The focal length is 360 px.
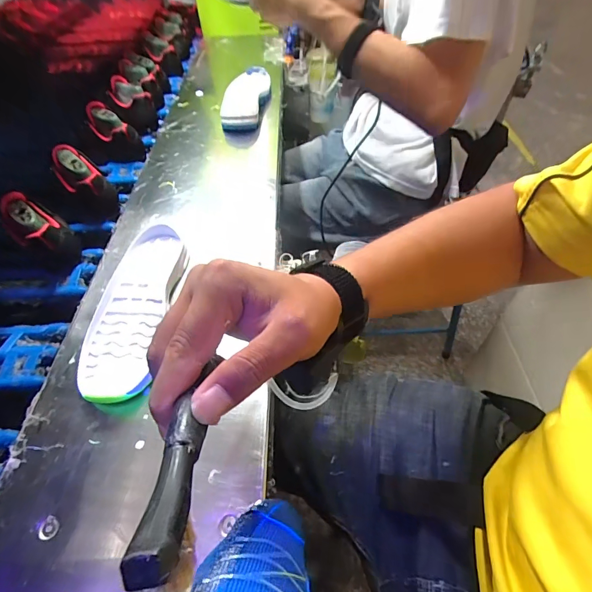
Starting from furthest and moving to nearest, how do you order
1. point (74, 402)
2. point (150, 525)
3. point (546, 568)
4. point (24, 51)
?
point (24, 51), point (74, 402), point (546, 568), point (150, 525)

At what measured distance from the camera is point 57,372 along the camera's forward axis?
0.390 metres

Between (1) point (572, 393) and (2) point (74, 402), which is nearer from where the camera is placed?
(1) point (572, 393)

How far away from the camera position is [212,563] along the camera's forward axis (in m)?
0.157

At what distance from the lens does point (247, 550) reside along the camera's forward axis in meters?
0.166

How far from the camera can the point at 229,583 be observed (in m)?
0.141

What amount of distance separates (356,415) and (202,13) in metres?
1.173

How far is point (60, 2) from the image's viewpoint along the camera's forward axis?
1127 millimetres

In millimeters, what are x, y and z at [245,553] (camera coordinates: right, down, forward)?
(-23, 116, 164)

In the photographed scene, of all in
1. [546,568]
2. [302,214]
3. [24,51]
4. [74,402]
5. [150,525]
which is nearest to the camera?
[150,525]

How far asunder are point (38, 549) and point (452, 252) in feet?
1.344

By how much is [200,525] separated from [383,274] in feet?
0.804

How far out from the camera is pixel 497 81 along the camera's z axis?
555 mm

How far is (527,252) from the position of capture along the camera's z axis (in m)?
0.321

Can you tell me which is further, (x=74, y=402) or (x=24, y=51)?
(x=24, y=51)

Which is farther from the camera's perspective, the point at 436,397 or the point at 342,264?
the point at 436,397

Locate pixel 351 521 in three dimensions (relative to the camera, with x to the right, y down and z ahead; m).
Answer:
(0.065, 0.264, 0.423)

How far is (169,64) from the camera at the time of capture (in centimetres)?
93.0

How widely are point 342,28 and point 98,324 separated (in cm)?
48.8

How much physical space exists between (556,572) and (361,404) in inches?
10.24

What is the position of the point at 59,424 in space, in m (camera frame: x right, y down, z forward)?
(-0.229, 0.124, 0.351)

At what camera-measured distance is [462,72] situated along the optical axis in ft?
1.532

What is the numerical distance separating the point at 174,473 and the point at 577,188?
1.003ft
